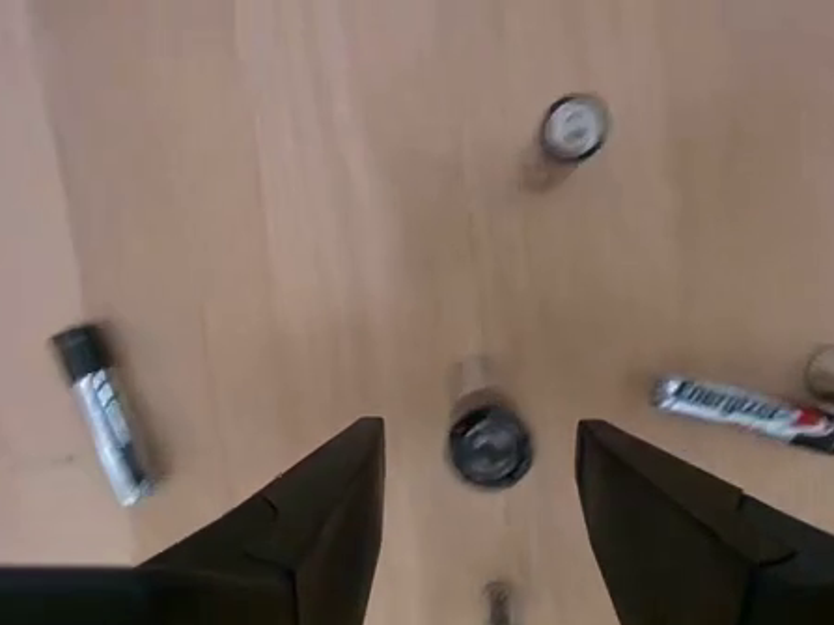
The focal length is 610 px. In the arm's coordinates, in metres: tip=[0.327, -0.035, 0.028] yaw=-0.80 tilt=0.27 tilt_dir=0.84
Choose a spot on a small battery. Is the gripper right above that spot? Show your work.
Small battery: pixel (84, 355)
Spot straight below the gripper: (491, 448)
Offset right in the picture ≈ -0.091 m
Offset up in the picture ≈ 0.015 m
Picture right, in the arm's axes = (cos(yaw), sin(yaw)) = (cos(-0.80), sin(-0.80)) = (0.697, -0.717)
Picture up, in the arm's axes = (-sin(yaw), cos(yaw)) = (0.717, 0.697)
Move = offset right × picture right + offset up × picture up = -0.091 × (0.697, -0.717) + 0.015 × (0.717, 0.697) = (-0.053, 0.076) m
Goal = tip + move = (0.327, -0.035) + (-0.053, 0.076) = (0.274, 0.041) m
Distance to move = √((-0.053)² + 0.076²) = 0.093 m
Lined up (within 0.02 m)? 0.093 ≥ 0.02, so no
